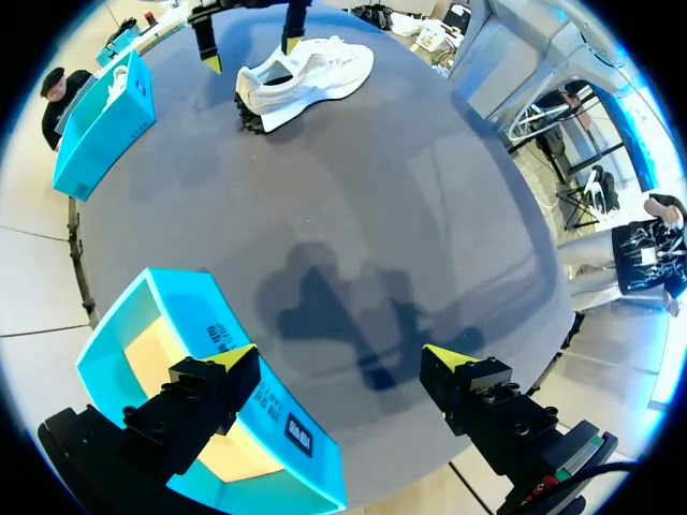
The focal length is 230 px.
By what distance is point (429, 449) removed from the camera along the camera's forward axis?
0.313 meters

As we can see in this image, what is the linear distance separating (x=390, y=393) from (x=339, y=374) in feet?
0.297

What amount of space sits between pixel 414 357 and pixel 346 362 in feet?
0.358

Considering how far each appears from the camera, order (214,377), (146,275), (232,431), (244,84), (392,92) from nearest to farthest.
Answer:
(214,377) → (146,275) → (244,84) → (232,431) → (392,92)

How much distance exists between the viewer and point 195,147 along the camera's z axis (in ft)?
1.037

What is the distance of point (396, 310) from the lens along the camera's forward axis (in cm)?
32.6

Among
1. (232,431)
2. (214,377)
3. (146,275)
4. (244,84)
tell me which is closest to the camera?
(214,377)

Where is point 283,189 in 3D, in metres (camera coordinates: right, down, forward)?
(-0.087, -0.111, 0.324)

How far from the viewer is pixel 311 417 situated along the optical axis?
0.300 metres

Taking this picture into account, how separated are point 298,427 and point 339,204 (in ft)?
1.072

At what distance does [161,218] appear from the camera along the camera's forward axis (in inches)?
11.89

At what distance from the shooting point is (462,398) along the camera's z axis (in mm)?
64

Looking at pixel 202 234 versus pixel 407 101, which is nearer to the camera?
pixel 202 234

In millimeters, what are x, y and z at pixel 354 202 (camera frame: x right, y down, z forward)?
(20, -91, 332)

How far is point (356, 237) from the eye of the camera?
328mm

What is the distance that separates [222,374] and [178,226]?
1.122ft

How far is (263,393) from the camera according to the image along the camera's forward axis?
23.8 centimetres

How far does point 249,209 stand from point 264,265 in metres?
0.089

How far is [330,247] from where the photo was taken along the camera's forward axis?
324 millimetres

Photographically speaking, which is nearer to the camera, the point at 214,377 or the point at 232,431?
the point at 214,377

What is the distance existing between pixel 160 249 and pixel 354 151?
1.213 feet

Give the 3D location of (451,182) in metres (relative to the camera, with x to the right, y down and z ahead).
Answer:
(0.194, -0.141, 0.350)
